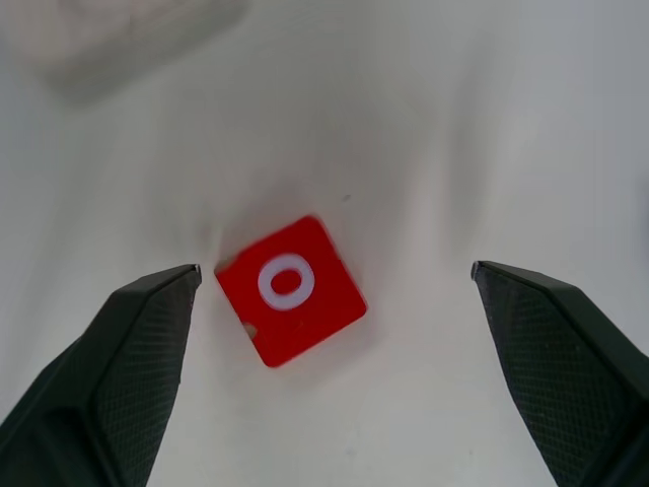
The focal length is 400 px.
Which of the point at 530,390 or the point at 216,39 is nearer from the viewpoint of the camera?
the point at 530,390

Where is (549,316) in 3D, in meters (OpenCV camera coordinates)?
(0.042, 0.013, 0.072)

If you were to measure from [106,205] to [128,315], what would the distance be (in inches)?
2.31

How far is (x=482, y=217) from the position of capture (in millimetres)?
133

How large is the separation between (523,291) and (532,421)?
1.01 inches

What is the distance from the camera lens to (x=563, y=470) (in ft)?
0.229

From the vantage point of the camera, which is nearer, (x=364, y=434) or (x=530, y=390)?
(x=530, y=390)

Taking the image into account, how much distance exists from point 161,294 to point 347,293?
0.174ft

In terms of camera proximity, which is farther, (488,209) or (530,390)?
(488,209)

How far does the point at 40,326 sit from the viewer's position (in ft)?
0.370

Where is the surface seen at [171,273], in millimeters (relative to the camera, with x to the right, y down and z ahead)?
(-33, 7, 90)

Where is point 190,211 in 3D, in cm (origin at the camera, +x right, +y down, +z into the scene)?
(-3.7, -0.9, 11.6)

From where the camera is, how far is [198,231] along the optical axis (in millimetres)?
116

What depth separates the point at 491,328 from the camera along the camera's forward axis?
9.7cm

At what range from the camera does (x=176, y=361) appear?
3.44 inches

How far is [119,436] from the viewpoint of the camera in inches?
2.46

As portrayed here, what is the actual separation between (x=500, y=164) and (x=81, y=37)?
13.0cm

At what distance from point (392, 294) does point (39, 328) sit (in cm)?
10.4

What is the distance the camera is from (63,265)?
0.113 m

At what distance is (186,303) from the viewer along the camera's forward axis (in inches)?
3.66

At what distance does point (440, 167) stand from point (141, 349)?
0.103m
